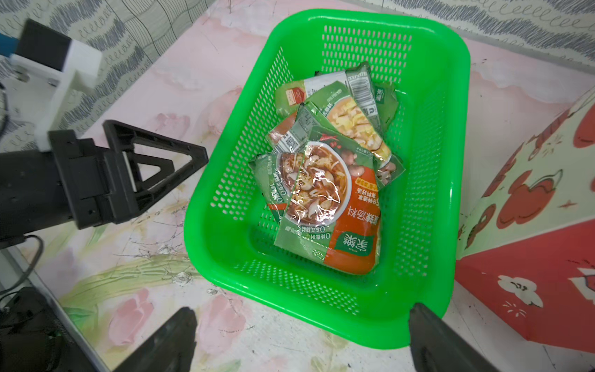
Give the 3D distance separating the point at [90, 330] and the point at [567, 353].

About 0.566 m.

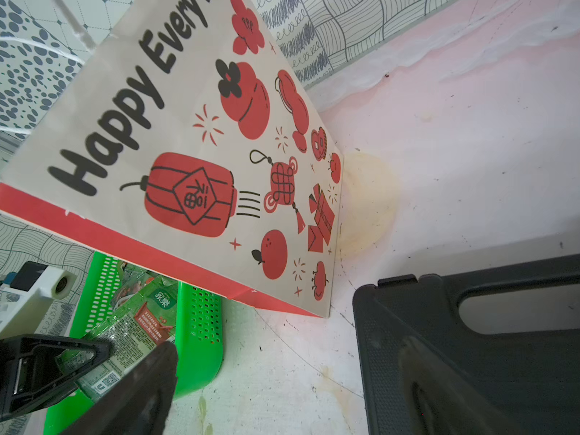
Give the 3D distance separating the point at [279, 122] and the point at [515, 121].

About 0.244 m.

